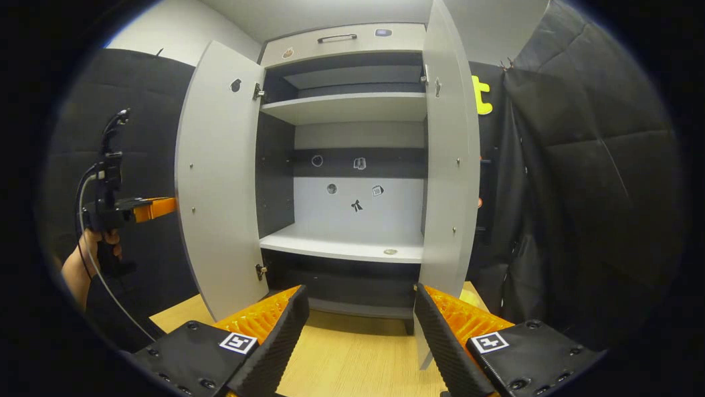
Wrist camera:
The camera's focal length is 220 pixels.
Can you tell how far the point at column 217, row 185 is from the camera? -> It's roughly 172 millimetres from the lens.
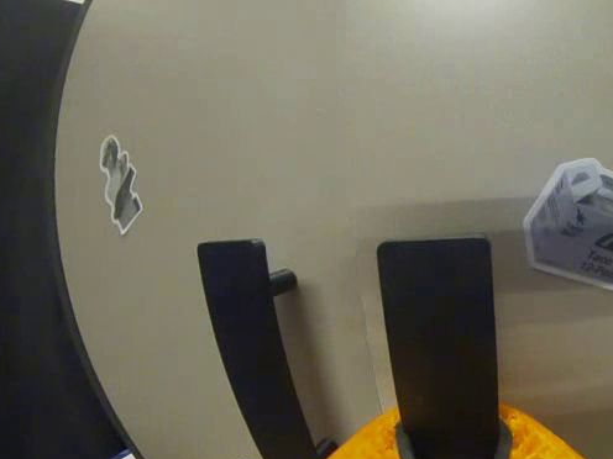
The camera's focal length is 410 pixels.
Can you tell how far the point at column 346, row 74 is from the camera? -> It's roughly 142 millimetres from the lens.
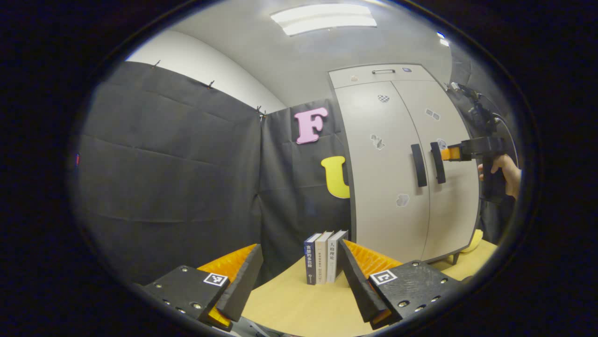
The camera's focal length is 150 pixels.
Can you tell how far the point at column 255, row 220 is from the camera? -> It's roughly 1094 millimetres from the lens.
